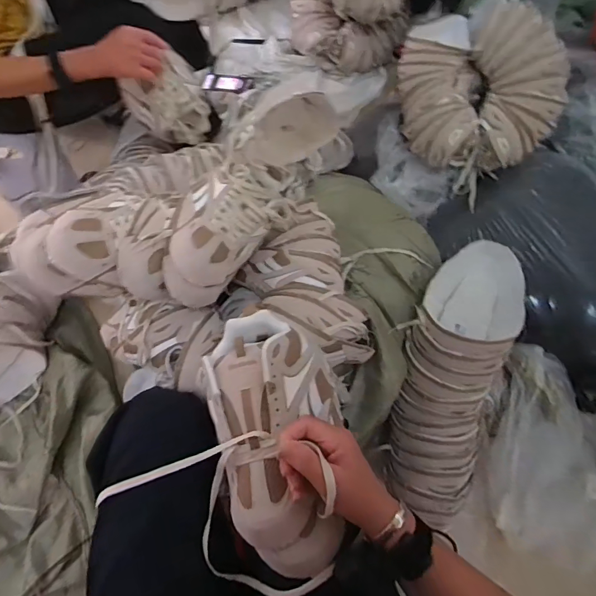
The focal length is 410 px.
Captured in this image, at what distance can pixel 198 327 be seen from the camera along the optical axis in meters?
0.670

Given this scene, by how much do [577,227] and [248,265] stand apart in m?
1.003

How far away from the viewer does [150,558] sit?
43.3 cm

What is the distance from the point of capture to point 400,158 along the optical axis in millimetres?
1038

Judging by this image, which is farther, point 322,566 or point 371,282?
point 371,282

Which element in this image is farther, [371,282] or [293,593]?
[371,282]

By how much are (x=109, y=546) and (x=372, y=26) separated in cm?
138.5

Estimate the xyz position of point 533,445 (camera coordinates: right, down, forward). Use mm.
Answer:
(467, 292, 810)

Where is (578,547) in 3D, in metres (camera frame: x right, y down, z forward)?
(0.543, 0.483, 0.792)

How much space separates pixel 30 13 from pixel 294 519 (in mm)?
1108

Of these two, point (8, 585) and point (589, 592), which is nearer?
point (8, 585)

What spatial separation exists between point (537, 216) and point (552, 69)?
12.47 inches

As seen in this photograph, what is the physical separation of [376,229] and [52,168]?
74.1 cm

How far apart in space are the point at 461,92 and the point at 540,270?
19.05 inches

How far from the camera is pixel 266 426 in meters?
0.438

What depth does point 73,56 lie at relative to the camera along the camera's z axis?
672 millimetres

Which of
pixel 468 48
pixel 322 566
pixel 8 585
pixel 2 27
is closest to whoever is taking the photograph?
pixel 322 566

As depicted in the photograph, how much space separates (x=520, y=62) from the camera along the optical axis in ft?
2.956

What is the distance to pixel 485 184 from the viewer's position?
99.6 cm

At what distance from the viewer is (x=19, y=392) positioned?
88.2cm

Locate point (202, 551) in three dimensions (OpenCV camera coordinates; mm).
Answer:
(-103, 272, 440)

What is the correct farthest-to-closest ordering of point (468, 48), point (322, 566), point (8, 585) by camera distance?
point (468, 48)
point (8, 585)
point (322, 566)

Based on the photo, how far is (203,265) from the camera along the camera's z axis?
601 mm
